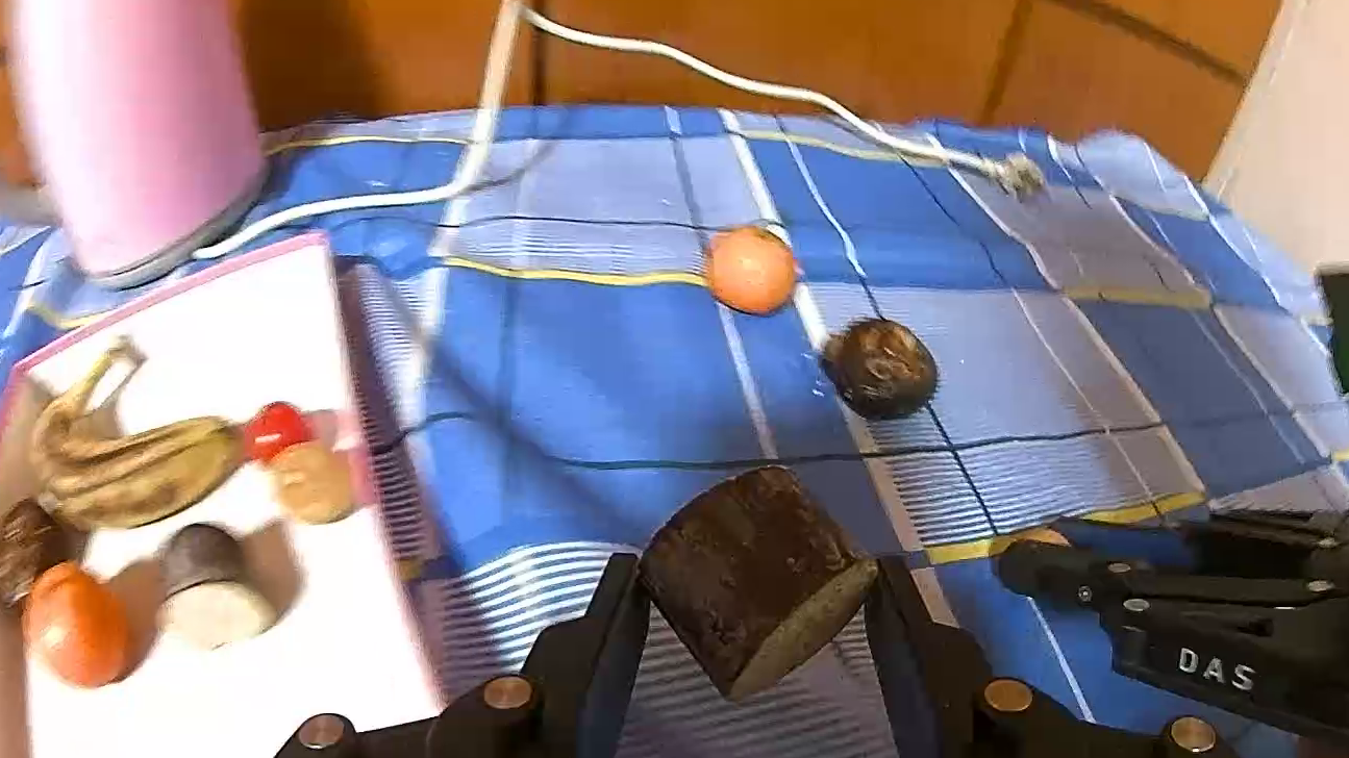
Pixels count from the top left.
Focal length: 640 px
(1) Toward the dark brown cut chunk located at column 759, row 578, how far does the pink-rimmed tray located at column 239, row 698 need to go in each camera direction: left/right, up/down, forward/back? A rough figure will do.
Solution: Right by 15 centimeters / up by 5 centimeters / back by 2 centimeters
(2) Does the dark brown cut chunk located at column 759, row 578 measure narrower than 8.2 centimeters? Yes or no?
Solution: Yes
